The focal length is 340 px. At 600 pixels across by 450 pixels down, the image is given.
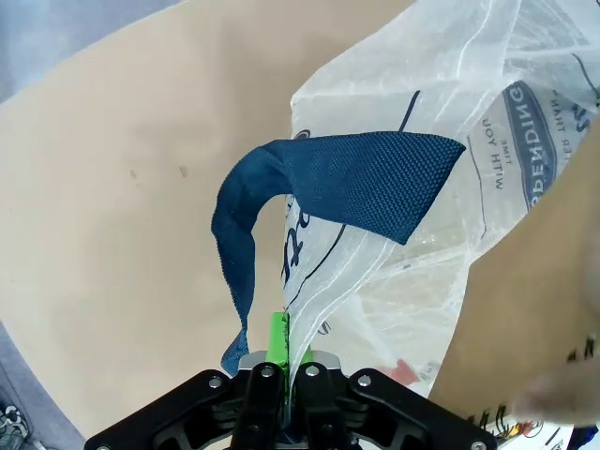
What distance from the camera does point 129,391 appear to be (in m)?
0.409

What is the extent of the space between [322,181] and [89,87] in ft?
1.137

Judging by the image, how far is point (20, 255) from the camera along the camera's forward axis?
13.26 inches

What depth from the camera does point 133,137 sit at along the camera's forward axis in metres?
0.333

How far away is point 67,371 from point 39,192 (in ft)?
0.857

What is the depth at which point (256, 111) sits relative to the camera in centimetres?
34.8

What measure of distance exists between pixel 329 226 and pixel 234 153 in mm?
258

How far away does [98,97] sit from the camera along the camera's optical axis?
31.3 centimetres

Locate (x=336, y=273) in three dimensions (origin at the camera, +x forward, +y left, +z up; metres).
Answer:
(0.129, -0.011, -0.012)

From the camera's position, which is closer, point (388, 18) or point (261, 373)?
point (261, 373)

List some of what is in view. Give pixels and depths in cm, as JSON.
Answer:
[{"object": "navy strap", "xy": [356, 183], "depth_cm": 12.4}]

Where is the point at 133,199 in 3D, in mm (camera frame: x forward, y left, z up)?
(351, 198, 49)

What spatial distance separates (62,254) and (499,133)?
1.608 feet

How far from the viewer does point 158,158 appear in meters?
0.344

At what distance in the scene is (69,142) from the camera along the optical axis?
319 mm

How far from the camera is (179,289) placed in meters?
0.386
